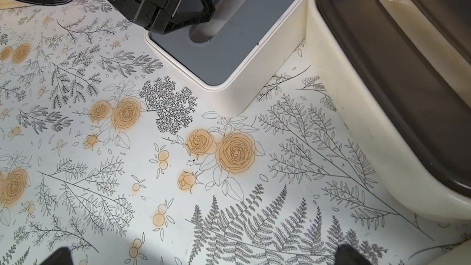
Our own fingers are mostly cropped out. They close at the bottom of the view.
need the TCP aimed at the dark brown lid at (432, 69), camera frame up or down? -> Up
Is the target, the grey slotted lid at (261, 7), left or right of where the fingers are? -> Right
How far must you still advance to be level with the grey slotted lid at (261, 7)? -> 20.1cm
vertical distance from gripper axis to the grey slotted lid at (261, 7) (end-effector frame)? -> Up: 5.8cm
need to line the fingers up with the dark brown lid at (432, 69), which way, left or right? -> Right
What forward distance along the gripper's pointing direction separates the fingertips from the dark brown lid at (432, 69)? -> 10.5cm
